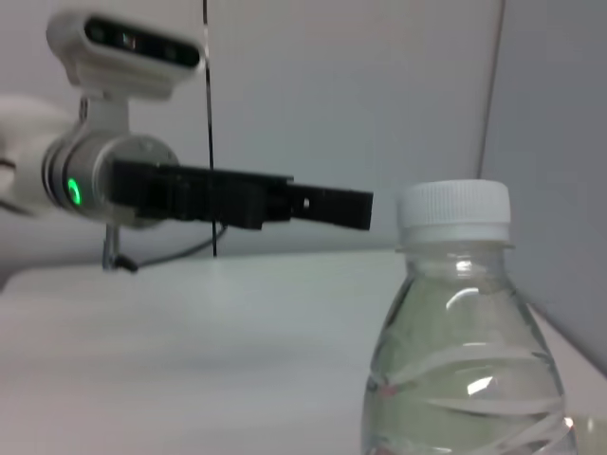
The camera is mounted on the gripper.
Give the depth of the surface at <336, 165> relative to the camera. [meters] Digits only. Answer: 0.752
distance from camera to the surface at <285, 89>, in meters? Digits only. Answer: 0.705
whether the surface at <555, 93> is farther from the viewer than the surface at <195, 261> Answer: nope
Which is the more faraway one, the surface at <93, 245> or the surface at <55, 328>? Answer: surface at <93, 245>
